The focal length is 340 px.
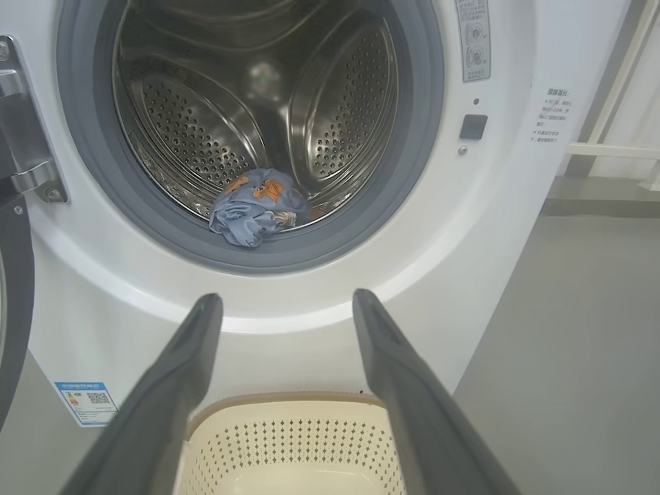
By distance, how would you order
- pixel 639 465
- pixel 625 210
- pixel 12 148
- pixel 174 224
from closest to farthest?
pixel 12 148
pixel 174 224
pixel 639 465
pixel 625 210

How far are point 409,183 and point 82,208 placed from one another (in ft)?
1.039

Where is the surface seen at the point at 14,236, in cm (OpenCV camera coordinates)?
(-24.7, -0.8, 23.1)

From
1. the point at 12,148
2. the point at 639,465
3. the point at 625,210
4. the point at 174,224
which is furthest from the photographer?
the point at 625,210

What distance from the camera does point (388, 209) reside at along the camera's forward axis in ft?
1.134

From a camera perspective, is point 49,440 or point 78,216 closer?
point 78,216

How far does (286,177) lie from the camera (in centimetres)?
46.6

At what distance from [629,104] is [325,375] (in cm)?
148.6

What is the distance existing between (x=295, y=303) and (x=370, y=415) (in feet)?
0.563

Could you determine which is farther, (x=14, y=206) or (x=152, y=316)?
(x=152, y=316)

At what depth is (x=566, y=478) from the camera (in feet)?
1.582

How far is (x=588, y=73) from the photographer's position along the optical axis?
28.6cm

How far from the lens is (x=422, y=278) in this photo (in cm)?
38.0

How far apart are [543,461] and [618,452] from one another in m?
0.126

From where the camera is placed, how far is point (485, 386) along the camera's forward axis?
60.0 centimetres

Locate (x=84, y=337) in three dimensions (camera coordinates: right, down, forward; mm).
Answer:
(-283, 106, 356)

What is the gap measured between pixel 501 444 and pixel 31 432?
27.51 inches

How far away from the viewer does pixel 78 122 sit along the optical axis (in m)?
0.252

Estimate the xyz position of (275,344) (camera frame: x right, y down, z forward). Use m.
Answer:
(-0.067, 0.120, 0.405)

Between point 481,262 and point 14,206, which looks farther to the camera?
point 481,262

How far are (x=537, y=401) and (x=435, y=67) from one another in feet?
1.867

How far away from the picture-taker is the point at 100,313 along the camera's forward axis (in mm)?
340

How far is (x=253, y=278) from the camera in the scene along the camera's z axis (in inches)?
14.60
